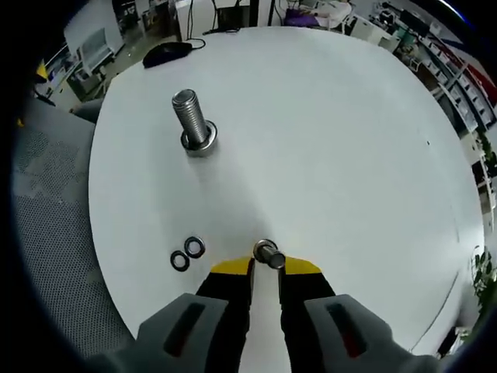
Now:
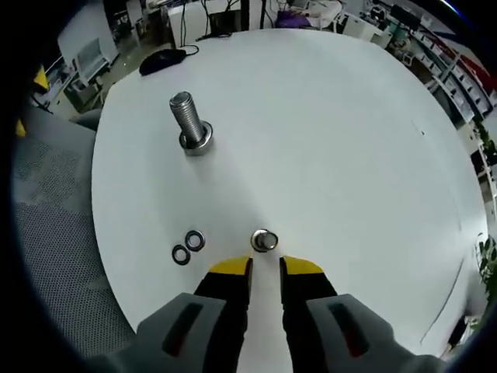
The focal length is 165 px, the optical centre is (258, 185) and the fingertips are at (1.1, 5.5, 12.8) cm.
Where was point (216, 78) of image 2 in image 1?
[222, 75]
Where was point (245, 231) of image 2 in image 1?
[247, 234]
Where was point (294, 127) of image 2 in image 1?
[302, 130]
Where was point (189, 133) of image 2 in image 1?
[191, 133]
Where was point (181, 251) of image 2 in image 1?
[180, 257]
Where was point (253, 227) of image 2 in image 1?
[256, 231]
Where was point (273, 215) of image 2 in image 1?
[276, 219]
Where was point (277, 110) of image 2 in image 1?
[285, 111]
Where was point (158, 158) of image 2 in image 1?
[158, 157]
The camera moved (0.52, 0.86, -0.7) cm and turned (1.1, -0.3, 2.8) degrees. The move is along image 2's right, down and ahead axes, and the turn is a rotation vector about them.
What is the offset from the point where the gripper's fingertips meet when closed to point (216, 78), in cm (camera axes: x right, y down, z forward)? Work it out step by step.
Match in image 1: (222, 75)
Lens distortion: too large to triangulate
Depth ~ 21.2 cm
Right of the camera ~ -6.7 cm
Down from the camera ~ -16.8 cm
Offset = (right, down, depth) - fingertips = (-6.7, -16.8, 21.2) - (1.1, 5.5, 12.8) = (-7.8, -22.3, 8.4) cm
Would the fingertips close on that exact spot? no
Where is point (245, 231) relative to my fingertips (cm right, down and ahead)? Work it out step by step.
Match in image 1: (247, 234)
Lens distortion: small
Without the rotation = (247, 234) rotated by (-1.1, 0.3, -2.8) degrees = (250, 238)
Shift in y = 238 - 231 = 7 px, too small to triangulate
Depth ~ 13.9 cm
Right of the camera ~ -1.2 cm
Down from the camera ~ 4.0 cm
Offset = (right, down, depth) - fingertips = (-1.2, 4.0, 13.9) - (1.1, 5.5, 12.8) = (-2.3, -1.5, 1.1) cm
Would the fingertips close on that exact spot? maybe
